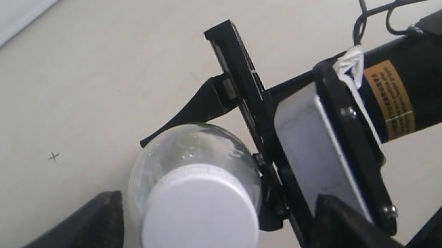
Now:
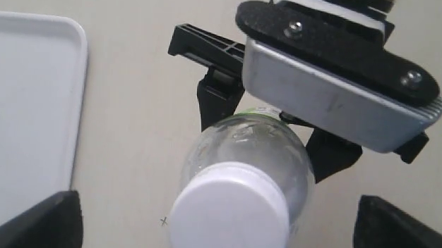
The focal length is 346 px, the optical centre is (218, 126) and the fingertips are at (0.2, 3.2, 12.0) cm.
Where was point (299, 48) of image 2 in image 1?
[344, 130]
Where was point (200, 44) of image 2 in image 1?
[236, 50]
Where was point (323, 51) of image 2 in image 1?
[355, 144]
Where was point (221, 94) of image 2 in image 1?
[220, 101]
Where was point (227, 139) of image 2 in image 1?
[221, 150]
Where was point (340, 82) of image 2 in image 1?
[350, 176]
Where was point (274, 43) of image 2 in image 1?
[330, 111]
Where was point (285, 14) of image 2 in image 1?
[348, 97]
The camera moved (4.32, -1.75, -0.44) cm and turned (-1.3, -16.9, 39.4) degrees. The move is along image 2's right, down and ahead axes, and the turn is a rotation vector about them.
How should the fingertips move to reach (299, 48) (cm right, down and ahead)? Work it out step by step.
Match in image 1: (344, 130)
Lens distortion: small
With the camera's turn undone = (344, 130) rotated by (1.3, 16.9, -39.4) degrees = (434, -9)
Disparity in x = 434 - 299 = 135 px
Pixels from centre = 434 - 218 = 216 px
Depth = (focal length · move right - pixels from centre · move ahead) / disparity = (346 · 4.32 - 216 · (-0.44)) / 135 = (1494.72 - (-95.04)) / 135 = 1589.76 / 135 = 11.8 cm
Right of the camera = (x - centre x) · depth / focal length = (299 - 218) · 11.8 / 346 = 2.8 cm
Down from the camera = (y - centre y) · depth / focal length = (48 - 126) · 11.8 / 346 = -2.7 cm
From the fingertips = (right, down, depth) - fingertips = (2.8, -2.7, 11.8) - (0.2, 3.2, 12.0) = (2.6, -5.9, -0.2) cm
If I closed now, would that point be between the fingertips? no
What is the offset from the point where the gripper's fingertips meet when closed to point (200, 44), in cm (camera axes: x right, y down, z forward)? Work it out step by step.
Match in image 1: (236, 50)
Lens distortion: small
With the camera's turn undone = (236, 50) rotated by (1.3, 16.9, -39.4) degrees = (276, 11)
Disparity in x = 276 - 200 = 76 px
Pixels from centre = 276 - 218 = 58 px
Depth = (focal length · move right - pixels from centre · move ahead) / disparity = (346 · 4.32 - 58 · (-0.44)) / 76 = (1494.72 - (-25.52)) / 76 = 1520.24 / 76 = 20.0 cm
Right of the camera = (x - centre x) · depth / focal length = (200 - 218) · 20.0 / 346 = -1.0 cm
Down from the camera = (y - centre y) · depth / focal length = (44 - 126) · 20.0 / 346 = -4.7 cm
From the fingertips = (right, down, depth) - fingertips = (-1.0, -4.7, 20.0) - (0.2, 3.2, 12.0) = (-1.2, -7.9, 8.0) cm
If I closed now, would that point be between the fingertips? no
